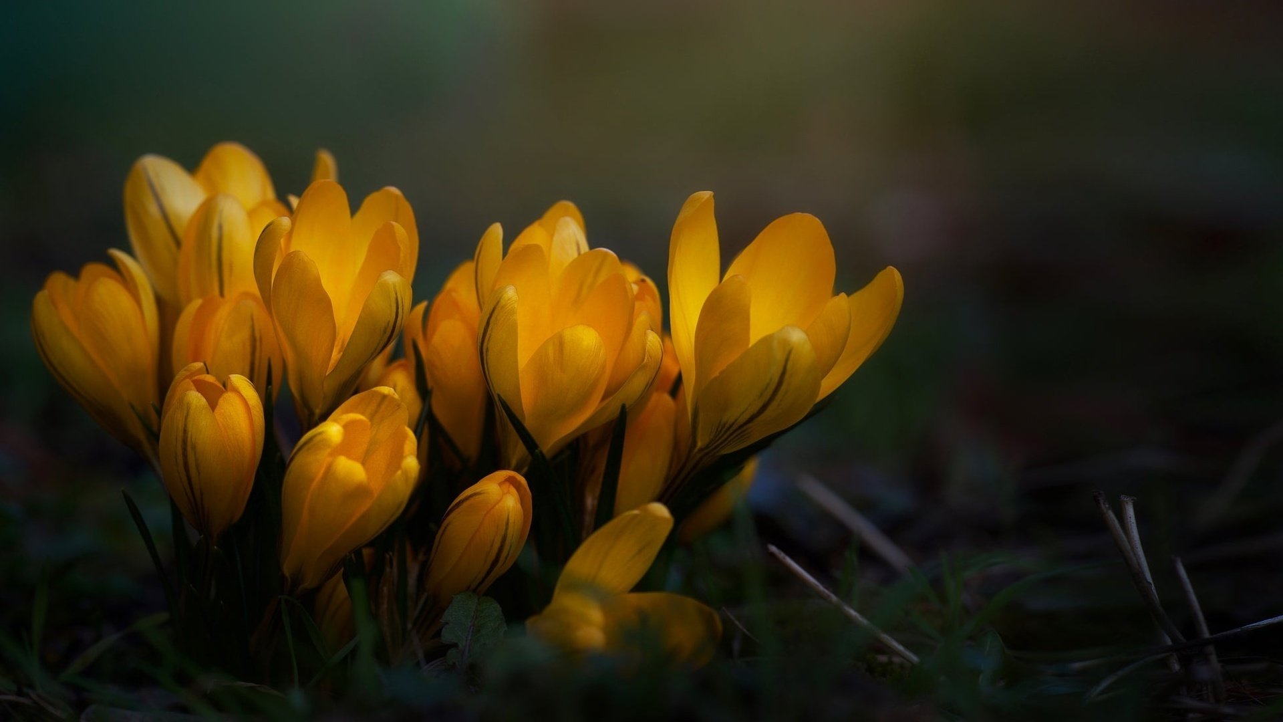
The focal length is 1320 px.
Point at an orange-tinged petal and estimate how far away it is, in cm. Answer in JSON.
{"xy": [691, 277], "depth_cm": 19.2}
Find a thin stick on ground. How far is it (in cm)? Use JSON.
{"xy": [842, 604], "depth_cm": 19.3}
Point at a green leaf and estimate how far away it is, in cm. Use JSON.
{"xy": [471, 627], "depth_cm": 18.3}
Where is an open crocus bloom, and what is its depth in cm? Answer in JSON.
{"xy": [764, 330], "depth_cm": 19.3}
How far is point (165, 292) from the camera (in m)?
0.21
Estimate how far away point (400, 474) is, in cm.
17.6
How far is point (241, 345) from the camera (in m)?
0.19
